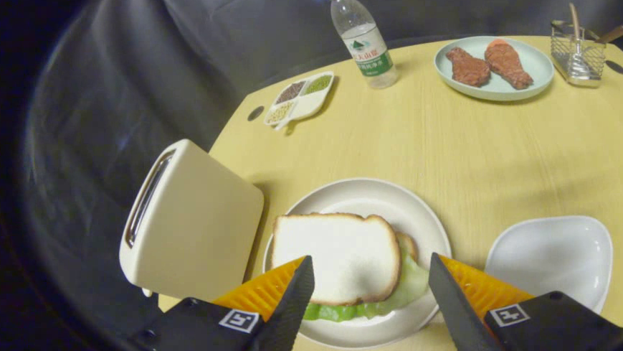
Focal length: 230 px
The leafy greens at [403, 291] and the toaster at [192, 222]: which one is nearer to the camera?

The leafy greens

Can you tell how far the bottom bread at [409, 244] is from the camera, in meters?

About 0.201 metres

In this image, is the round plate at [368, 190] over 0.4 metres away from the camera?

No

